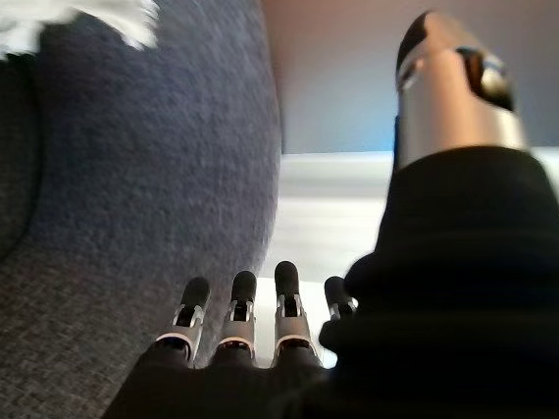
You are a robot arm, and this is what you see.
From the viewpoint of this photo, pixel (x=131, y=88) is 49.1 centimetres away.
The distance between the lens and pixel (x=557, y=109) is 52.7 centimetres.
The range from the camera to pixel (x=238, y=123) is 54.1 centimetres.
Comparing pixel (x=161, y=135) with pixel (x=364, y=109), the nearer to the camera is pixel (x=161, y=135).
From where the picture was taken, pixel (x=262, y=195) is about 57.0 centimetres away.
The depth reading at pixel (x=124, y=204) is 50.3 centimetres.
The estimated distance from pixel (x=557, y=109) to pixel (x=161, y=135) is 67.9 centimetres.
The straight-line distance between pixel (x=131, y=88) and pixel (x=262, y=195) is 29.0 centimetres.
